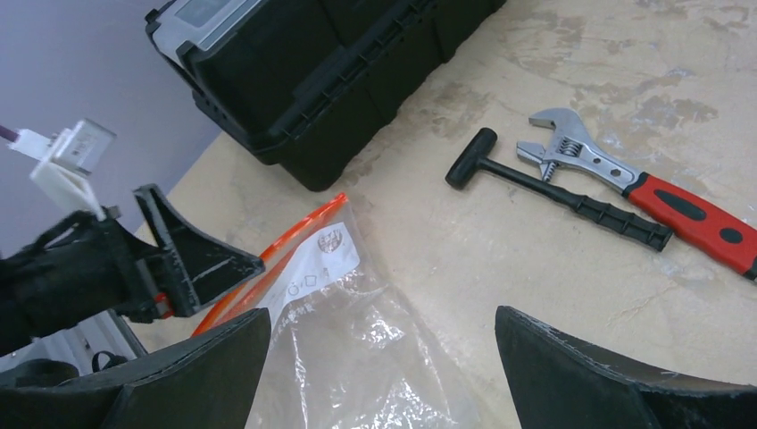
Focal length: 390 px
Is the separation between the black toolbox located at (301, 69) and the tool tip below 10 cm?

no

Robot, how far forward along the approach axis is the red-handled wrench from your fingertips in centimetres? Answer in a sentence.

The remaining forward travel before the fingers are even with the red-handled wrench is 13.4 cm.

State whether the red-handled wrench appears left or right of the gripper. Answer in a sentence.

The red-handled wrench lies to the gripper's right.

